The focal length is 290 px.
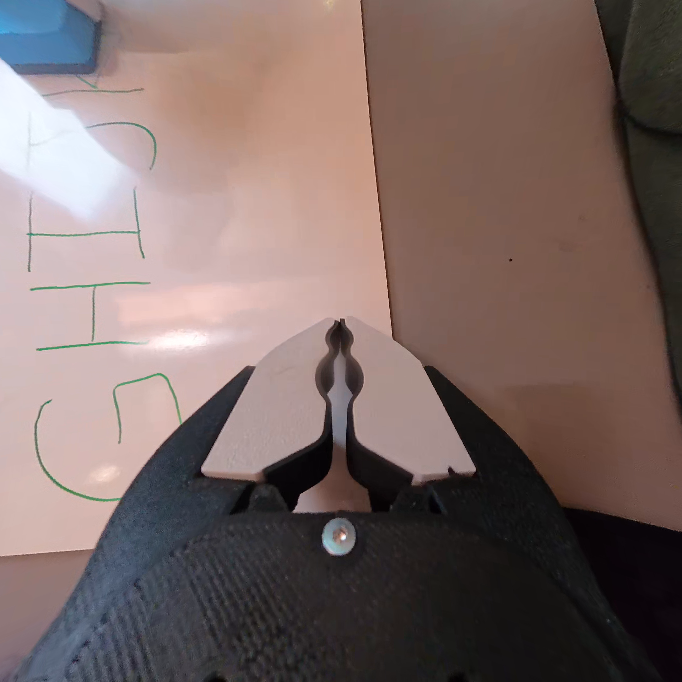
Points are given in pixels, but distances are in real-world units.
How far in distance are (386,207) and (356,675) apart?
0.17 metres

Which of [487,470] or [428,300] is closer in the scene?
[487,470]

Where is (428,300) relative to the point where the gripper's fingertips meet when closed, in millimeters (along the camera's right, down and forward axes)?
(46, -13, 7)

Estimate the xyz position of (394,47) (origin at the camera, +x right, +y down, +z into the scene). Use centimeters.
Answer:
(3.1, -17.2, 16.8)

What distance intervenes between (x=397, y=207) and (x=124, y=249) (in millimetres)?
150

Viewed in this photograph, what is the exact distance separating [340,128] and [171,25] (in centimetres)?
12.1

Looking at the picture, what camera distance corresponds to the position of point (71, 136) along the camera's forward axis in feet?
0.53

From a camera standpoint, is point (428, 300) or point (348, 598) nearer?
point (348, 598)

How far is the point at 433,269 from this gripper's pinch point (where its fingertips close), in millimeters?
58

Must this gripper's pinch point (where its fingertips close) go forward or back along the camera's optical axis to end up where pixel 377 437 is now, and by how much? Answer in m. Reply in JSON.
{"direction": "back", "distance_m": 0.072}

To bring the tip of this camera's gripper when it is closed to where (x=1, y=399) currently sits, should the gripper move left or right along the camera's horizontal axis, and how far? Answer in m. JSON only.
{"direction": "left", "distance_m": 0.172}

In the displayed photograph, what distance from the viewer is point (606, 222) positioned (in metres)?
0.15

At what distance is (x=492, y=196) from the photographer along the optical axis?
157 millimetres

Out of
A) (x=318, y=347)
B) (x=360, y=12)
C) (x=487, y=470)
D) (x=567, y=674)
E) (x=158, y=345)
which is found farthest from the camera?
(x=360, y=12)

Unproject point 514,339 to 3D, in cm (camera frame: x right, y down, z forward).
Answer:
(9.0, -0.1, 14.8)

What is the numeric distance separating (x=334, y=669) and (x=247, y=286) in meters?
0.14

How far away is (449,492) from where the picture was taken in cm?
6.1

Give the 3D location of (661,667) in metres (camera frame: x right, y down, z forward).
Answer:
(0.127, 0.129, 0.113)

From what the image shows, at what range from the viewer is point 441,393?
0.09 metres

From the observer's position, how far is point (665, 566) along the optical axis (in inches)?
4.77

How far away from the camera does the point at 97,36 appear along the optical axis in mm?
169

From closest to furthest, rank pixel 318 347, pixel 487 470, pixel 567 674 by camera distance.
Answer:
pixel 567 674, pixel 487 470, pixel 318 347

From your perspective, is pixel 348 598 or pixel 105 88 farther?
pixel 105 88

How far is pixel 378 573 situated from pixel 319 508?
10.5 cm

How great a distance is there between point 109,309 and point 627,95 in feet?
0.99

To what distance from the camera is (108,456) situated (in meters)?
0.14

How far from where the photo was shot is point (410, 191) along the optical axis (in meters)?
0.16
